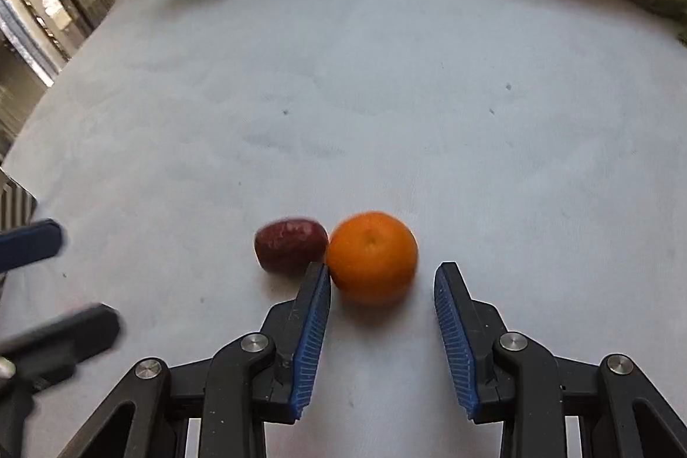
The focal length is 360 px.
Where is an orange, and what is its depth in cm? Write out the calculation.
Position in the image: (371, 257)
Edge pixels: (360, 302), (383, 213)
Apparent size = √((383 - 360)² + (302 - 213)²) = 92 px
Real size ≈ 3.1 cm
Depth = focal length × real size / apparent size = 360 × 3.1 / 92 = 12.1 cm
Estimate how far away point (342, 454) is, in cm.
10.0
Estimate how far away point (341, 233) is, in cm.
12.1
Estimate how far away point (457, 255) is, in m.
0.132
